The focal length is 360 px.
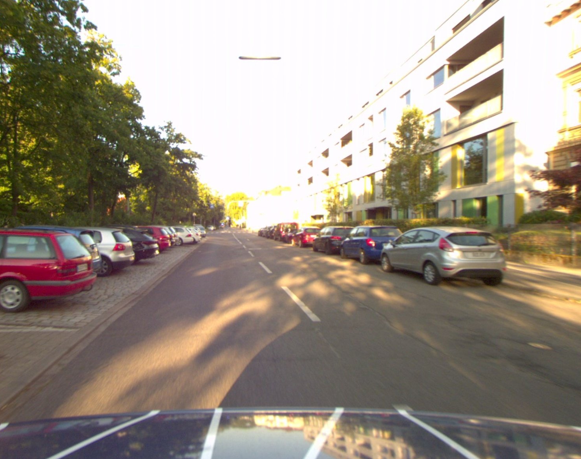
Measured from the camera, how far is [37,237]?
6.30 m

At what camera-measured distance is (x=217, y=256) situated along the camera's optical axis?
712 inches

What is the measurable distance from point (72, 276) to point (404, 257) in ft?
28.3

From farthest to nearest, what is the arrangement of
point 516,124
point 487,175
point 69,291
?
1. point 487,175
2. point 516,124
3. point 69,291

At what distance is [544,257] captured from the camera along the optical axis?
47.4 ft

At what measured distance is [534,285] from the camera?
1050cm

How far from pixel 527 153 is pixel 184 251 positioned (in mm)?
19717

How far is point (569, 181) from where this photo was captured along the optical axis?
13.7 m

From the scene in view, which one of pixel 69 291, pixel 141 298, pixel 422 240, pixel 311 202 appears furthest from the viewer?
pixel 311 202

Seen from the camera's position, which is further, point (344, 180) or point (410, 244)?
point (344, 180)

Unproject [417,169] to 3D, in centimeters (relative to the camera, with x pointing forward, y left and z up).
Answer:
(2623, -806, 402)

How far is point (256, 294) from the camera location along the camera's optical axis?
8.52 meters

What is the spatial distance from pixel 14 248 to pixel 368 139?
38390 millimetres

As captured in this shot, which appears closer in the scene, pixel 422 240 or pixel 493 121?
pixel 422 240

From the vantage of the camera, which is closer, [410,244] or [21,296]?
[21,296]

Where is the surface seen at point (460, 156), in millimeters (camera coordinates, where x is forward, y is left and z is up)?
(26256, -10622, 4780)

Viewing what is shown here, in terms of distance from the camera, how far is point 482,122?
24016mm

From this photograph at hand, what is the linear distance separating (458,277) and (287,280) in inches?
161

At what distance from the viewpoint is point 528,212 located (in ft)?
71.9

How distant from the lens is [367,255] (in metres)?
13.9

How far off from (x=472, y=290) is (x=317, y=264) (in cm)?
600

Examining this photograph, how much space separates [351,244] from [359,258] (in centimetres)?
94

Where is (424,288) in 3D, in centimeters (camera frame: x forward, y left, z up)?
(1002, -323, -152)
